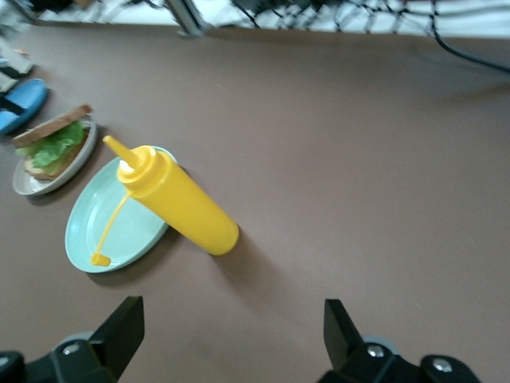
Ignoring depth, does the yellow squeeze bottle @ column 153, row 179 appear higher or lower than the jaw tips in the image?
In the image, the yellow squeeze bottle @ column 153, row 179 appears higher than the jaw tips.
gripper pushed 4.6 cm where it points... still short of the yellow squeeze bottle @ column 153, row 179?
yes
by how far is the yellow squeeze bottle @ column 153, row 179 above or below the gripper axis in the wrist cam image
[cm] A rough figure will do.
That's 6 cm up, gripper frame.
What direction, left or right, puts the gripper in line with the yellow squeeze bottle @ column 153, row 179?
That's left.
